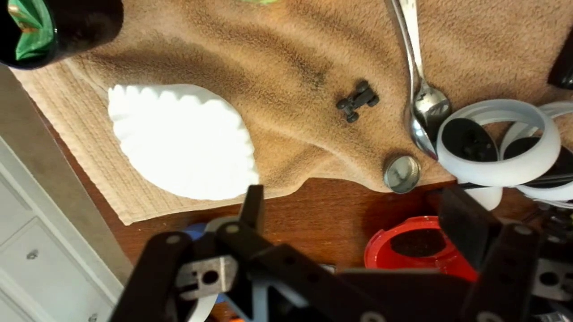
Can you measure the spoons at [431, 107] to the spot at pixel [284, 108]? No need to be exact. 15 cm.
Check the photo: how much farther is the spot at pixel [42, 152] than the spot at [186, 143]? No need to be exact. 112 cm.
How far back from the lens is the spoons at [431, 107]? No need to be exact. 33 cm.
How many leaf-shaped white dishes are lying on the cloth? Just one
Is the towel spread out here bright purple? No, the towel is tan or light brown.
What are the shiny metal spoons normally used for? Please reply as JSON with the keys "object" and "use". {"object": "spoons", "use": "eating, stirring or serving food"}
